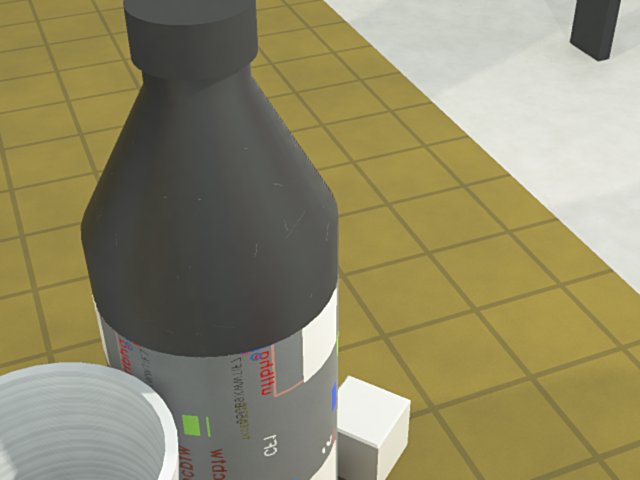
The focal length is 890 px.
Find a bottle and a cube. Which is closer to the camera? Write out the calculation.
Bottle: at (218, 253), depth ≈ 21.1 cm
Cube: at (369, 430), depth ≈ 32.3 cm
Compare the depths: 21.1 < 32.3
Closer to the camera: bottle
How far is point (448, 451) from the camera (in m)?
0.349
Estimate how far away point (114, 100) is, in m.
0.583
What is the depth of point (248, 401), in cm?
23.5
